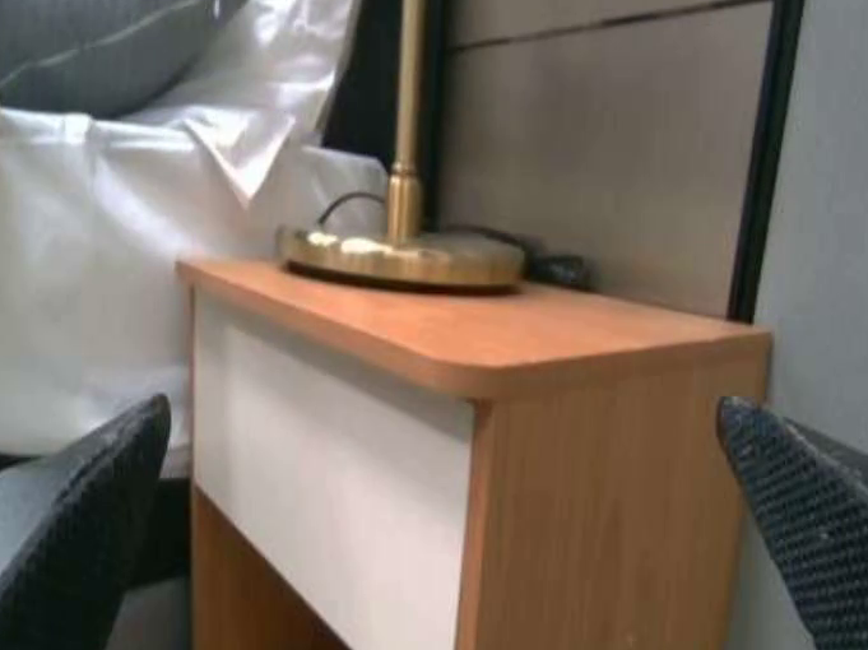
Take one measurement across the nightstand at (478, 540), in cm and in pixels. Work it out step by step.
Real size ≈ 47.3 cm
Endpoints: (193, 525), (737, 554)
Apparent size = sqrt((737 - 193)^2 + (554 - 525)^2) = 545 px
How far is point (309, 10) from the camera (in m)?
0.654
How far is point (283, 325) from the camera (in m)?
0.428
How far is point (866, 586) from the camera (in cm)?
8.4
